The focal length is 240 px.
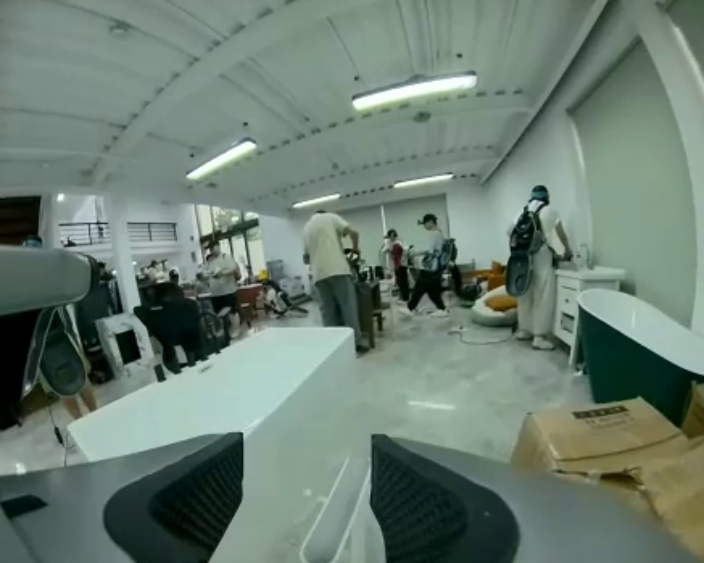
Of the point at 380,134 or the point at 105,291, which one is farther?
the point at 380,134

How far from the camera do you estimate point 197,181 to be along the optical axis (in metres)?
3.681

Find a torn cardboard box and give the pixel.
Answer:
(625,447)

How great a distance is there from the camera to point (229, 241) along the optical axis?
497.8 centimetres

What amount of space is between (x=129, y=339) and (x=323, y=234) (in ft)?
8.898

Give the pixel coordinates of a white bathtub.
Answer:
(650,321)

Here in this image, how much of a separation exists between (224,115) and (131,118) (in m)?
1.033

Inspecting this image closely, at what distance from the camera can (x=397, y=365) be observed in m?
2.236

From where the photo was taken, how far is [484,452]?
1.047 meters

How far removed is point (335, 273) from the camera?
91.18 inches

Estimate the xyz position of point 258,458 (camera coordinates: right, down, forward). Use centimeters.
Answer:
(-26.0, 52.1, 56.3)

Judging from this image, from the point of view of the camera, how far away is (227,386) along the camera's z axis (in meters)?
0.851

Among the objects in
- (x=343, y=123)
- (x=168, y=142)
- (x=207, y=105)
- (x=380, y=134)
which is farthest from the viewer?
(x=380, y=134)

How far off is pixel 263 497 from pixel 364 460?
0.670 meters

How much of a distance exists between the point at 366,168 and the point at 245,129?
2.721 m

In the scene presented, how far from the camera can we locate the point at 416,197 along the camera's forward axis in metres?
5.397

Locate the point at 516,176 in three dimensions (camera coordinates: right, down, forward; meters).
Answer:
(2.890, -1.860, 3.908)

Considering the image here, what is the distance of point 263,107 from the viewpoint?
2399 mm

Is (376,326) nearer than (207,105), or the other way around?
(207,105)
